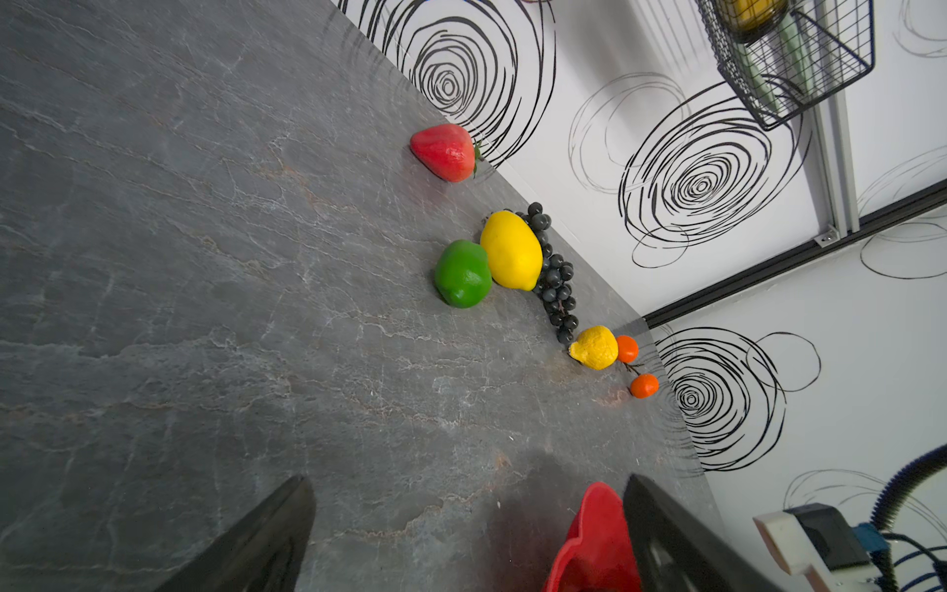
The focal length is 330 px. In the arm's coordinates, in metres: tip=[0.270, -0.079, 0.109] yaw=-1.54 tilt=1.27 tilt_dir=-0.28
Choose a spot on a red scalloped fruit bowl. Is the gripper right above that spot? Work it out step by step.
Red scalloped fruit bowl: at (593, 564)
Spot straight below the gripper: (305, 530)
Error right in the image ≈ 0.239 m
Error up in the image ≈ -0.007 m
Image right, in the arm's axes = (cos(yaw), sin(yaw)) = (cos(-1.54), sin(-1.54)) = (0.031, -1.000)
Image up, in the arm's axes = (-sin(yaw), cos(yaw)) = (1.000, 0.031)
Move = error right × image right + error up × image up = 0.239 × (0.031, -1.000) + (-0.007) × (1.000, 0.031) = (0.000, -0.239) m
New position = tip + move = (0.270, -0.079) + (0.000, -0.239) = (0.270, -0.318) m
Length of the move = √(0.000² + (-0.239)²) = 0.239 m
Lined up (within 0.02 m)? 0.239 ≥ 0.02, so no
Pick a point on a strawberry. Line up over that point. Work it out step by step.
Strawberry: at (442, 146)
Spot straight below the gripper: (305, 530)
Error right in the image ≈ 0.035 m
Error up in the image ≈ 0.330 m
Image right, in the arm's axes = (cos(yaw), sin(yaw)) = (cos(-1.54), sin(-1.54)) = (0.031, -1.000)
Image up, in the arm's axes = (-sin(yaw), cos(yaw)) = (1.000, 0.031)
Move = error right × image right + error up × image up = 0.035 × (0.031, -1.000) + 0.330 × (1.000, 0.031) = (0.331, -0.025) m
New position = tip + move = (0.270, -0.079) + (0.331, -0.025) = (0.601, -0.104) m
Length of the move = √(0.331² + (-0.025)²) = 0.332 m
Lined up to begin with (within 0.02 m)? 0.332 ≥ 0.02, so no
